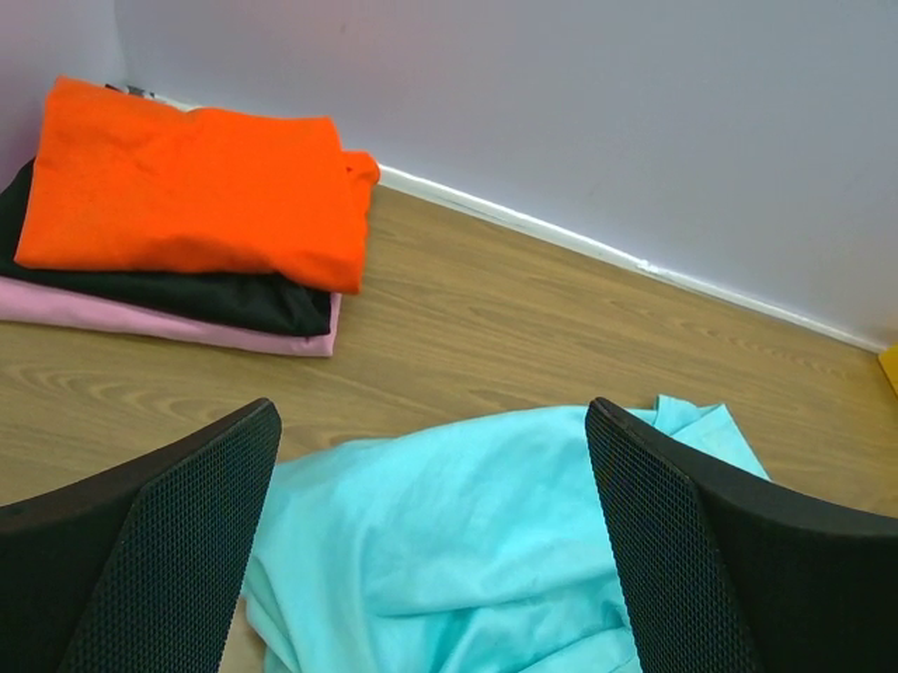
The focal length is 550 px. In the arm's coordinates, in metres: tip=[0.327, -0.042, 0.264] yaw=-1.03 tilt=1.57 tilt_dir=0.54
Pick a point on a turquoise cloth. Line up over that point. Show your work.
Turquoise cloth: pixel (438, 550)
Going straight down, the gripper lands at: (324, 596)
Gap right in the picture ≈ 0.065 m
Gap up in the picture ≈ 0.034 m
Picture right, in the arm's axes = (cos(yaw), sin(yaw)) = (cos(-1.03), sin(-1.03)) = (0.515, -0.857)
Picture up, in the arm's axes = (-sin(yaw), cos(yaw)) = (0.857, 0.515)
Move = gap right * picture right + gap up * picture up = 0.065 * (0.515, -0.857) + 0.034 * (0.857, 0.515) = (0.063, -0.038) m
Goal = tip + move = (0.327, -0.042) + (0.063, -0.038) = (0.390, -0.080) m
Length of the move = sqrt(0.063^2 + (-0.038)^2) = 0.074 m
Lined up before the move (within 0.02 m)? 0.074 >= 0.02, so no
